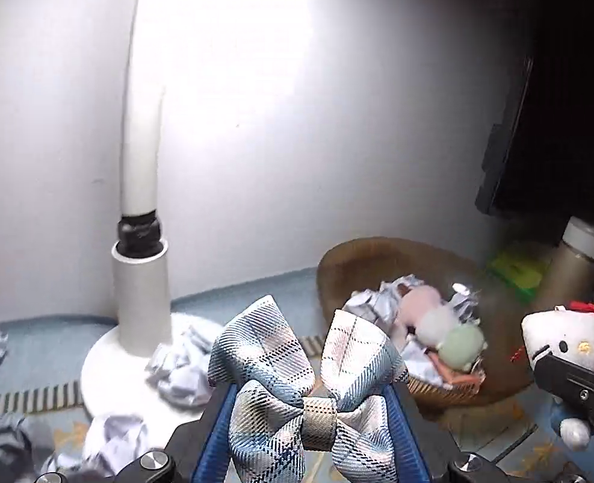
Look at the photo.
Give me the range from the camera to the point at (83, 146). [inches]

10.9

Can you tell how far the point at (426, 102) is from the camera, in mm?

418

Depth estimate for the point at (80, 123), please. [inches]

10.5

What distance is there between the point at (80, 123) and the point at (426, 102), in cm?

37.9

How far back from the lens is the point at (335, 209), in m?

0.436

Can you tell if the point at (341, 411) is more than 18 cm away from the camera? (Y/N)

N.

